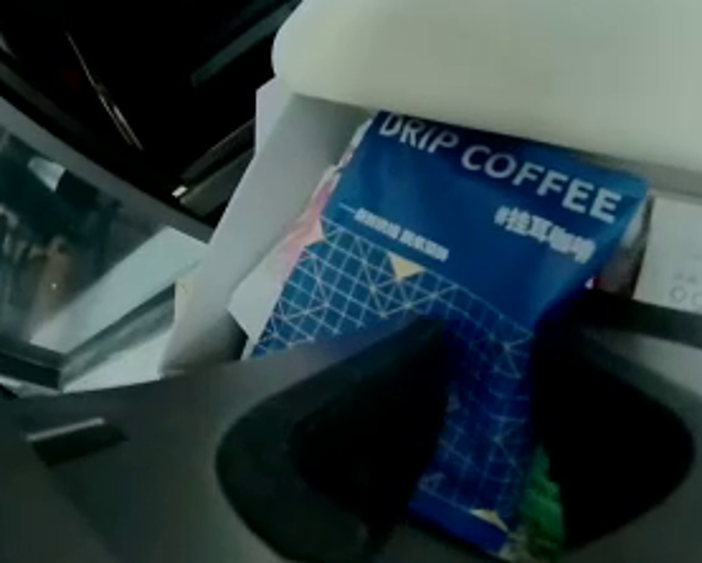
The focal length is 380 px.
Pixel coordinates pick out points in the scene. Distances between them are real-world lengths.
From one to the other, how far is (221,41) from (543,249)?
1.083 meters

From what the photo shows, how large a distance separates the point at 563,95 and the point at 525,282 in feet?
0.152

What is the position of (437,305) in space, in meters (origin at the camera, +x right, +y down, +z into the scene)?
(0.024, 0.008, 0.114)

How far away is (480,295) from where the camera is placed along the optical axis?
10.5 cm

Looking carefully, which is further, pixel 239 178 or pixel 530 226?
pixel 239 178

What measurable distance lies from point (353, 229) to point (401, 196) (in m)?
0.020

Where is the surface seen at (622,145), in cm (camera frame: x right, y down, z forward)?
(5.5, -2.5, 6.2)

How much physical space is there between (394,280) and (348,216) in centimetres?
2.5

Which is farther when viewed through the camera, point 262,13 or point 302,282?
point 262,13

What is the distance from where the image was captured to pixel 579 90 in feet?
0.219

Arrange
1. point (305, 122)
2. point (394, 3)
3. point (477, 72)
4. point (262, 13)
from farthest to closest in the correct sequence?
point (262, 13) → point (305, 122) → point (394, 3) → point (477, 72)

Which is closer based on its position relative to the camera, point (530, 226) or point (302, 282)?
point (530, 226)

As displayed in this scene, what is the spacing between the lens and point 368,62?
10.8 cm

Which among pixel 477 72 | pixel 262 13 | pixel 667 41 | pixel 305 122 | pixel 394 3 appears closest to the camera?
pixel 667 41

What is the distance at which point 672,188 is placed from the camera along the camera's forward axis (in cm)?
7.4

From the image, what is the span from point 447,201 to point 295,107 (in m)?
0.076

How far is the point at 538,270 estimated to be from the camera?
0.086 meters

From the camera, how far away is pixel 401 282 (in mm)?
121

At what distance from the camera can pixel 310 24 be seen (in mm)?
124

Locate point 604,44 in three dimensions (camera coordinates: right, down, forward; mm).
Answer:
(58, -53, 64)

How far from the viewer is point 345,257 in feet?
0.424

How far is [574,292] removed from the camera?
0.091 metres

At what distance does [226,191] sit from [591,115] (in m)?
0.890
